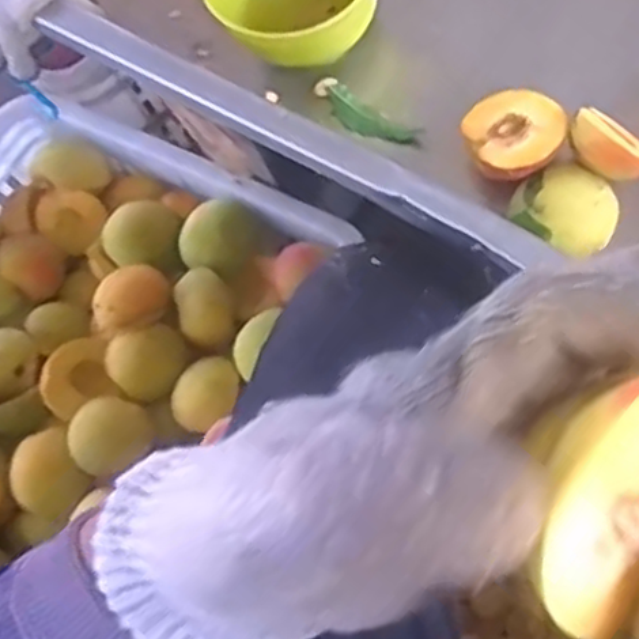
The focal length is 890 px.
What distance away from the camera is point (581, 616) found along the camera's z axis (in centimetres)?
19.9

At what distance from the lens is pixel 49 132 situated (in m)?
0.81

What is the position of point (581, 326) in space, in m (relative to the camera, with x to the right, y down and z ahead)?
(0.060, 0.002, 0.195)

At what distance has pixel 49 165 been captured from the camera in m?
0.80

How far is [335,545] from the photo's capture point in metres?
0.18

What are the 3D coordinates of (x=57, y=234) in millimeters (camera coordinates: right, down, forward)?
(-215, -73, 801)

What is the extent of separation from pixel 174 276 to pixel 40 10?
0.22 meters

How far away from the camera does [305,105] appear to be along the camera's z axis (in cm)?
60.3

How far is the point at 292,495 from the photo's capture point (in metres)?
0.18

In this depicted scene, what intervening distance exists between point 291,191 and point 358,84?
0.13 meters

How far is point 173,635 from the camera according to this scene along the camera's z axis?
0.787ft

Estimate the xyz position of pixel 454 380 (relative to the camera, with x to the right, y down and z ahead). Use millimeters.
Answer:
(31, 14, 199)

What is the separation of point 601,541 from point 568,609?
17 millimetres

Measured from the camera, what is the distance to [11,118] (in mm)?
795

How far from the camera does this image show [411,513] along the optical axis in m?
0.17
